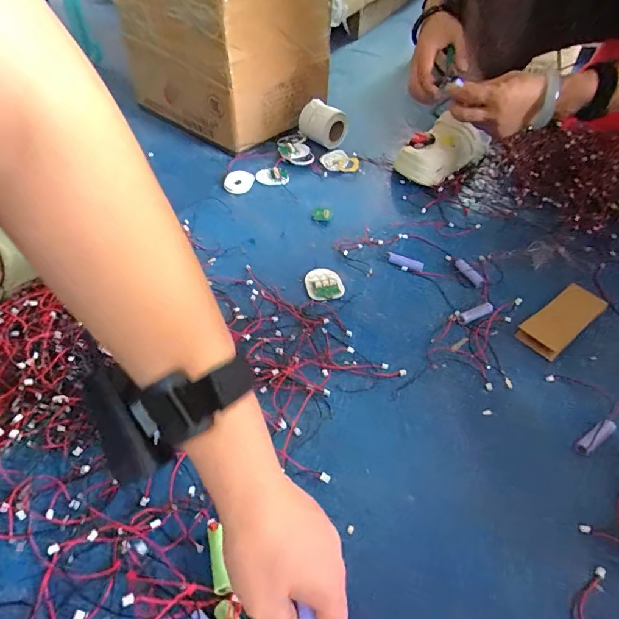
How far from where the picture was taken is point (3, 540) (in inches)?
13.47

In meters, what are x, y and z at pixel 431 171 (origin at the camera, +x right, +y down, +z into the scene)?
(0.208, -0.235, 0.688)

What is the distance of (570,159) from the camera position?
68.5 cm

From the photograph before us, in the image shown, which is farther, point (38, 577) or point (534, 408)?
point (534, 408)

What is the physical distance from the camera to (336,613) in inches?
9.04

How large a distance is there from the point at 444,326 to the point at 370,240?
182 mm

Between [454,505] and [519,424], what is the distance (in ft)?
0.383

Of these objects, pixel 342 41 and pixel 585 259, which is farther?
pixel 342 41

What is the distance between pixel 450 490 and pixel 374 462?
0.250 feet

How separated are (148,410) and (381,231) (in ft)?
1.610

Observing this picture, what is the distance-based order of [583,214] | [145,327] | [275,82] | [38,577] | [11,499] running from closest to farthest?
[145,327] < [38,577] < [11,499] < [583,214] < [275,82]

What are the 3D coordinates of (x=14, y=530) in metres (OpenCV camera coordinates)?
(-0.254, 0.190, 0.347)

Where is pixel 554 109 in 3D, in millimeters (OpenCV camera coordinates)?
(319, -260, 525)

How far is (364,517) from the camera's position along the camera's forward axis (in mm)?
365

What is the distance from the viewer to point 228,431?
21.5cm

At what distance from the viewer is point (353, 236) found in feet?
2.063

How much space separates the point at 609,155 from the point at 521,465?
570 millimetres

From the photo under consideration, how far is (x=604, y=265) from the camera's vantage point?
590mm

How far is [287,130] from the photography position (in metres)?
0.814

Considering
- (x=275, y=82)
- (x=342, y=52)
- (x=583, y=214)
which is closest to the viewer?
(x=583, y=214)

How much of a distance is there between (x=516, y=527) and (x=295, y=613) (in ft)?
0.772

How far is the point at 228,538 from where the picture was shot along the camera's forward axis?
0.221 meters

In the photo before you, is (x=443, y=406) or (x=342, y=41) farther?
(x=342, y=41)
